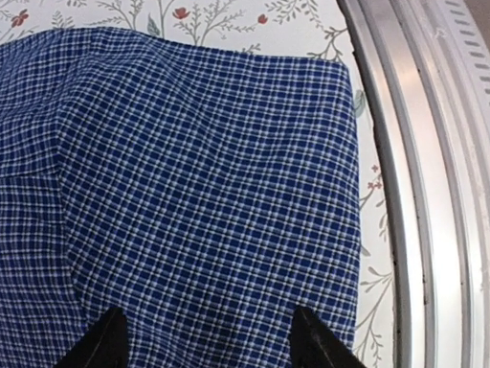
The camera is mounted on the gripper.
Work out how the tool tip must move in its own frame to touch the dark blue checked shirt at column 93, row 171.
left by 6.1 centimetres / up by 1.0 centimetres / forward by 8.2 centimetres
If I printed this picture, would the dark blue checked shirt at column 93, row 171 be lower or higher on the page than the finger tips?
higher
